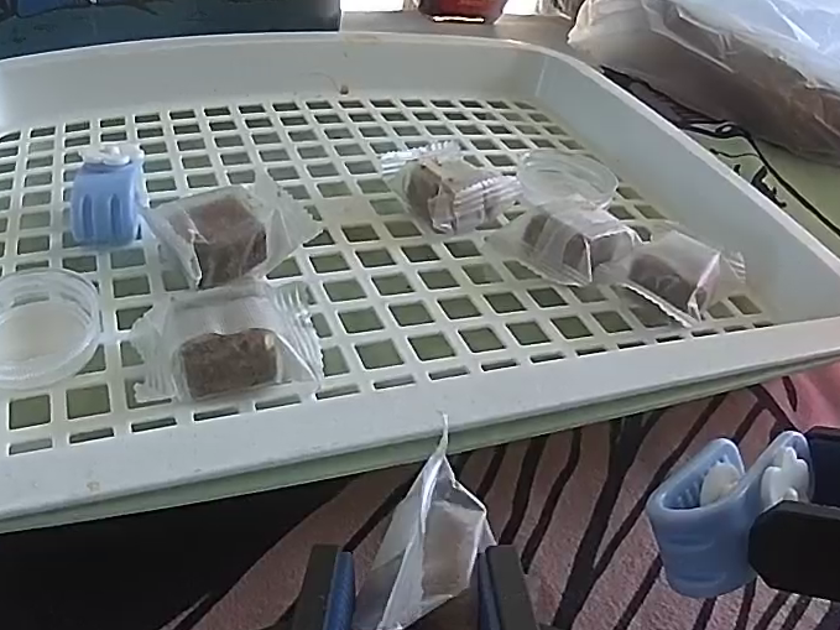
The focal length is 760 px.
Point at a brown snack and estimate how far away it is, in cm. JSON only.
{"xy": [213, 365], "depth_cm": 17.8}
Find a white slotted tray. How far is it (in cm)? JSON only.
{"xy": [433, 332], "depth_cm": 21.9}
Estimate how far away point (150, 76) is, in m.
0.310
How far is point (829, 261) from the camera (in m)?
0.245
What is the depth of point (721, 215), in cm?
28.4
